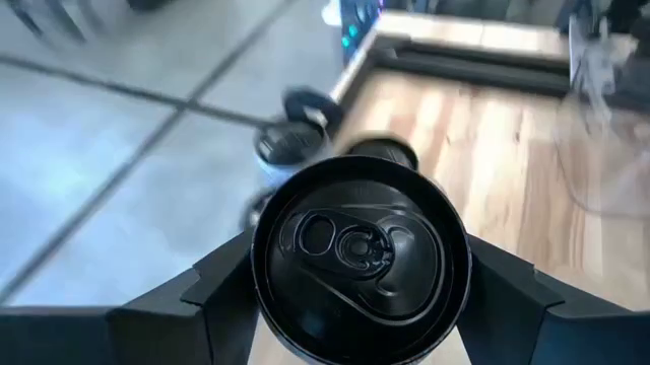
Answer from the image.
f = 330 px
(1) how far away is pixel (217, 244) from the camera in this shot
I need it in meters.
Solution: 1.411 m.
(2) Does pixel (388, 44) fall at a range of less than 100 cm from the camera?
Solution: Yes.
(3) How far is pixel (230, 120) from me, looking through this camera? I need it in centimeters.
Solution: 189.7 cm.
